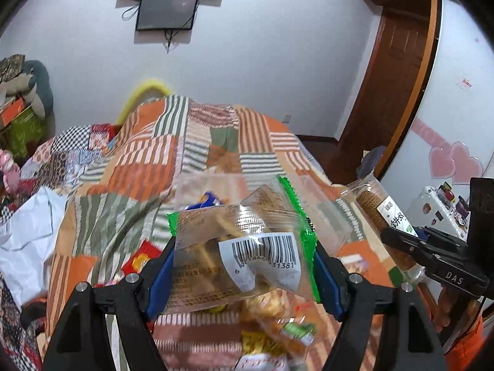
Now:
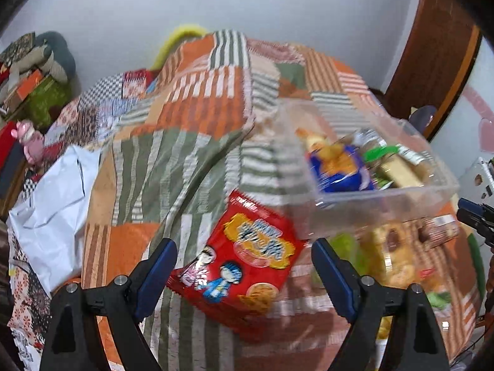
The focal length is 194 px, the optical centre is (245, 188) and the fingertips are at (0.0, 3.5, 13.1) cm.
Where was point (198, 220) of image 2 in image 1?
[123, 257]
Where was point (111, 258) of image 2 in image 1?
[69, 279]
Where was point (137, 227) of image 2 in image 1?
[87, 259]
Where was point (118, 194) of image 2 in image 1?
[77, 235]
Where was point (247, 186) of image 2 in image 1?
[155, 238]
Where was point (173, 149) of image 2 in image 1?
[111, 208]
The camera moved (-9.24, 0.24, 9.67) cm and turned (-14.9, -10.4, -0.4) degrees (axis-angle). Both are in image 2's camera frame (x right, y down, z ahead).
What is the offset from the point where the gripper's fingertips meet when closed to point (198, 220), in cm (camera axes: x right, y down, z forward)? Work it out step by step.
Same point in image 1: (123, 257)
Lens distortion: too large to triangulate
Depth by eye ≈ 19.5 cm
Right of the camera = (x - centre x) × depth / focal length = (198 - 245) × 19.5 / 194 = -4.7 cm
Down from the camera = (y - centre y) × depth / focal length = (220 - 188) × 19.5 / 194 = 3.2 cm
Offset = (right, down, depth) - fingertips = (-4.7, 3.2, 19.5) - (0.0, 3.5, 13.1) = (-4.7, -0.3, 6.4) cm
Between the fingers? no
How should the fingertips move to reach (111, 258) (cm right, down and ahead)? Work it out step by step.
Same point in image 1: (69, 279)
Lens distortion: too large to triangulate
Depth by eye ≈ 19.6 cm
Right of the camera ≈ -17.5 cm
Down from the camera ≈ 9.1 cm
Offset = (right, down, depth) - fingertips = (-17.5, 9.1, 19.6) - (0.0, 3.5, 13.1) = (-17.5, 5.6, 6.5) cm
Between the fingers? no
